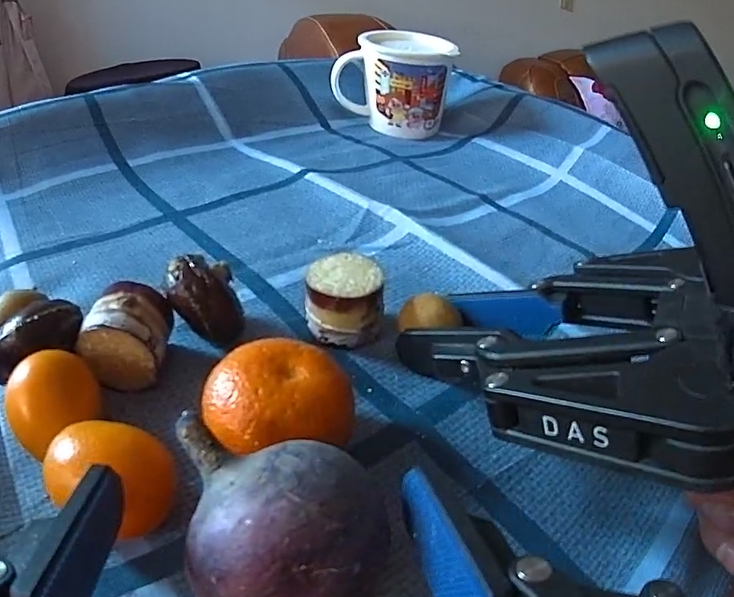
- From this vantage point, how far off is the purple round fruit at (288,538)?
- 8.5 cm
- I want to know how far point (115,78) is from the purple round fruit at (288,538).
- 212.2 cm
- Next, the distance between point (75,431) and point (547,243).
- 29.5 cm
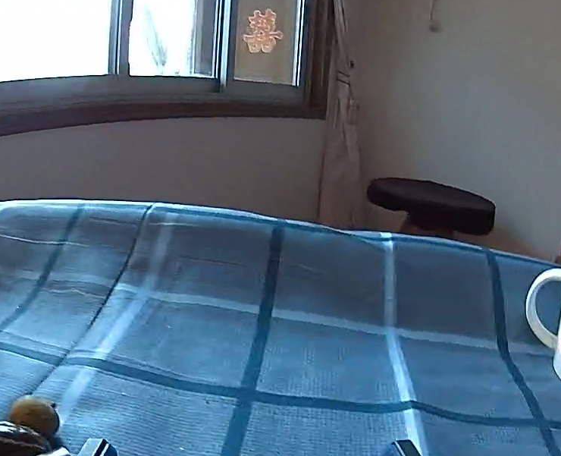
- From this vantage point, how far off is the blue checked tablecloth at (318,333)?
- 35.4 cm
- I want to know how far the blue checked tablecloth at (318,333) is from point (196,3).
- 172.7 cm
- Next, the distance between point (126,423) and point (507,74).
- 240.8 cm
